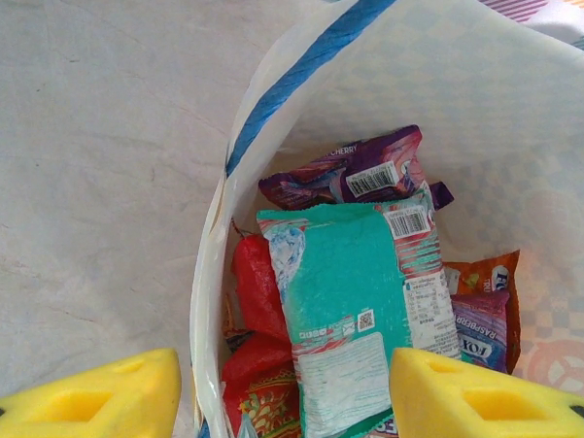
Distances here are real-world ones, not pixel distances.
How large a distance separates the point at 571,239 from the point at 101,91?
0.413 meters

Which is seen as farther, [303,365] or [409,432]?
[303,365]

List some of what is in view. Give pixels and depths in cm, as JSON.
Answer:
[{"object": "red packet", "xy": [258, 282], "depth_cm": 22.7}, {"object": "teal packet", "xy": [346, 320], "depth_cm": 22.7}, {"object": "purple packet", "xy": [346, 175], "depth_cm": 28.4}]

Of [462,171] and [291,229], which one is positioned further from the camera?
[462,171]

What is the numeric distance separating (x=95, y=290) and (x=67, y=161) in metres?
0.121

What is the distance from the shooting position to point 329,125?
0.268 m

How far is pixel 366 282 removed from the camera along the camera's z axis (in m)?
0.231

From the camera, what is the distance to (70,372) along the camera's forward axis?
0.304 m

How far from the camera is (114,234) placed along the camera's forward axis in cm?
33.9

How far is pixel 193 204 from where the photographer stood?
0.366m

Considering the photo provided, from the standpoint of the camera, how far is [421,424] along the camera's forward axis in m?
0.075

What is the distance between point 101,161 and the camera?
13.76 inches

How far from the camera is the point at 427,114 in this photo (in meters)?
0.236

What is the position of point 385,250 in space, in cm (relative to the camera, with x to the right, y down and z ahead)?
(5.7, 1.9, 23.6)

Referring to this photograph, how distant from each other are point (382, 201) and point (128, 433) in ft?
0.801

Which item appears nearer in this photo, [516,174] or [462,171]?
[516,174]

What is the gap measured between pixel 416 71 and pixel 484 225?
0.587 ft

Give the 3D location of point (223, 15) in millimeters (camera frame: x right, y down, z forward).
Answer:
(-76, -228, 424)
